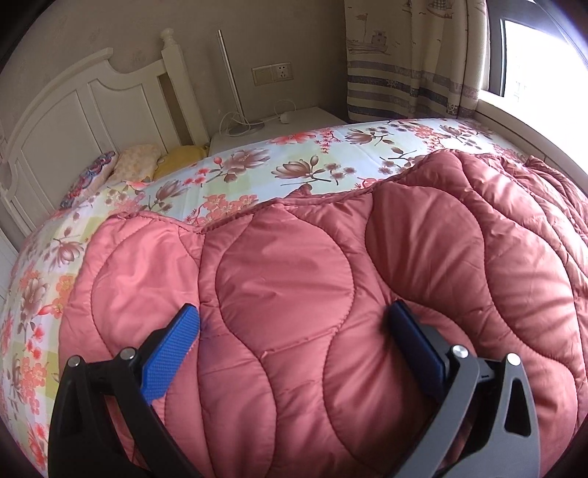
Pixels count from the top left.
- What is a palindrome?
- It's a word or phrase that reads the same forwards and backwards.
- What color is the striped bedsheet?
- Floral.
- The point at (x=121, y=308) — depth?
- 0.086 m
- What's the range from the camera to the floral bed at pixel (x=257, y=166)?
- 0.295 m
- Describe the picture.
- A gripper with blue-padded fingers is at a puffy pink quilted item on a bed with floral bedding, with a white headboard and a curtained window behind.
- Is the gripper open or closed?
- It's open.
